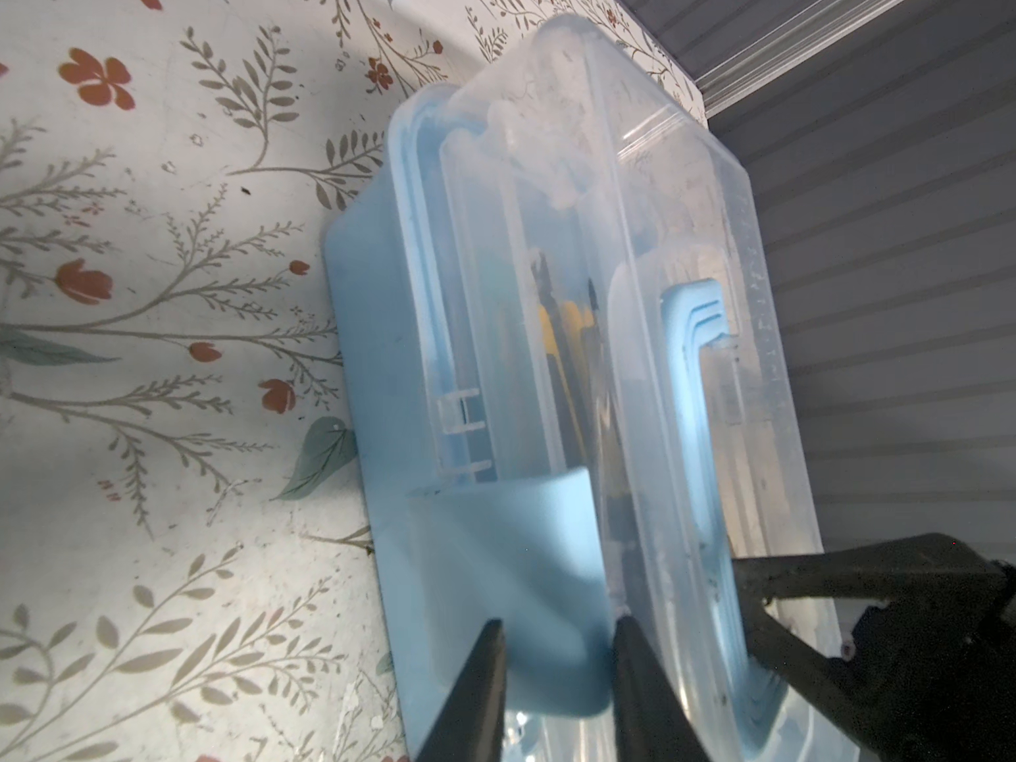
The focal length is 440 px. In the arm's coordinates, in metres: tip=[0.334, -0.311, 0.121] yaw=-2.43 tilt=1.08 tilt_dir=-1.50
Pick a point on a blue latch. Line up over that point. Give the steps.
Blue latch: pixel (527, 542)
Spot straight below the gripper: (554, 647)
Gap right in the picture ≈ -0.009 m
Gap up in the picture ≈ 0.020 m
Picture right, in the arm's axes = (cos(yaw), sin(yaw)) = (cos(-2.43), sin(-2.43)) = (-0.757, -0.653)
Picture up, in the arm's axes = (-sin(yaw), cos(yaw)) = (0.653, -0.757)
Move = gap right · picture right + gap up · picture up = -0.009 · (-0.757, -0.653) + 0.020 · (0.653, -0.757) = (0.020, -0.009) m
Goal = tip + move = (0.334, -0.311) + (0.020, -0.009) = (0.354, -0.320) m
Length of the move = √(0.020² + (-0.009)²) = 0.022 m
Lined up to begin with (within 0.02 m)? 0.022 ≥ 0.02, so no
